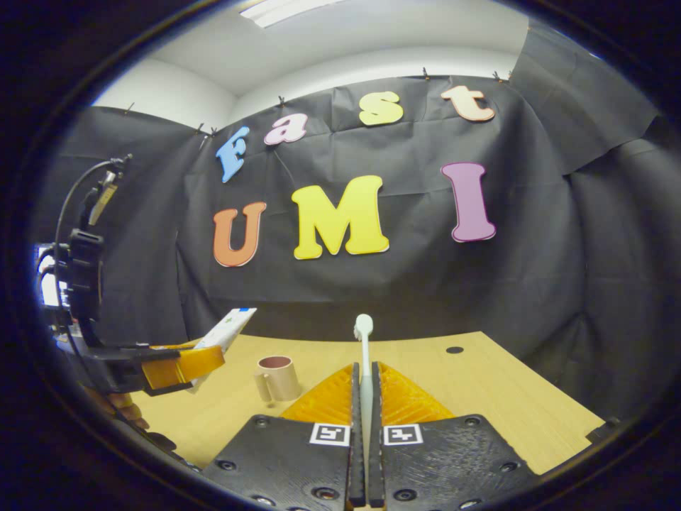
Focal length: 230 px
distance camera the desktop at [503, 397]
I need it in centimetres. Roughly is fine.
Around 27 cm.
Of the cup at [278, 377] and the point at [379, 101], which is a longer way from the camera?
The point at [379, 101].
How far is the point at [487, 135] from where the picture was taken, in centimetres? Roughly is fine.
Around 63 cm.
